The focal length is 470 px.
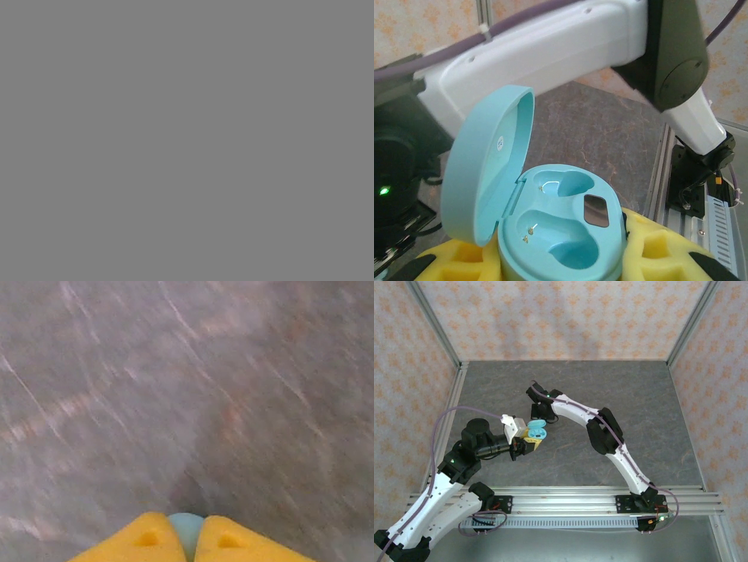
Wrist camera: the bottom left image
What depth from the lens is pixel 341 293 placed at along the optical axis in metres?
0.086

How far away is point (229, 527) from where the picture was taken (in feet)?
0.285

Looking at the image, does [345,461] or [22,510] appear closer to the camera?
[345,461]

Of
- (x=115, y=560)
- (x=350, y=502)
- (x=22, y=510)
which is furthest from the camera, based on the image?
(x=22, y=510)

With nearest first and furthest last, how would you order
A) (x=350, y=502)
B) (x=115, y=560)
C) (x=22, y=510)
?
(x=115, y=560) → (x=350, y=502) → (x=22, y=510)

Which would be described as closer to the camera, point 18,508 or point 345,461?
point 345,461

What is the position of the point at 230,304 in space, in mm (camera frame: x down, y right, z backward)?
(-24, 9, -93)

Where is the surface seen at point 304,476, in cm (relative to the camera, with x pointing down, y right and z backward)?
(1.1, 2.4, -9.8)

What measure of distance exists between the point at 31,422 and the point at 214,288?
5.6 cm

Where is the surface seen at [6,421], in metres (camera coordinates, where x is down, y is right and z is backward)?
(0.000, -0.045, -0.117)

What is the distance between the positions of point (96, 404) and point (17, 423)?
0.023 meters

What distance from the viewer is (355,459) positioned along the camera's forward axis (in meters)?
0.094

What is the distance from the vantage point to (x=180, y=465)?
4.16 inches

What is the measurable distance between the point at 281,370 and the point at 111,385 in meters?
0.038

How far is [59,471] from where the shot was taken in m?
0.116

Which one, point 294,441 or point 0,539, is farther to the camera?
point 0,539

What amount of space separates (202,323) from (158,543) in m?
0.044

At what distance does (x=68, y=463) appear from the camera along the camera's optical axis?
0.114m

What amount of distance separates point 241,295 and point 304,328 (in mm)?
14

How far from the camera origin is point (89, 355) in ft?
0.345

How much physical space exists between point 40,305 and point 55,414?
2.6 centimetres

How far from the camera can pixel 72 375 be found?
0.108 metres

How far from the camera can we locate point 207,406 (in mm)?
100
